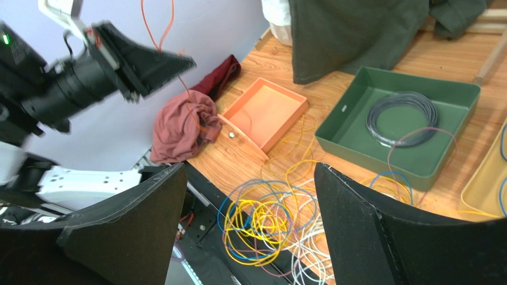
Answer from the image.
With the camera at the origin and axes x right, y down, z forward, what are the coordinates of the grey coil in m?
[0.304, -0.084, 0.490]
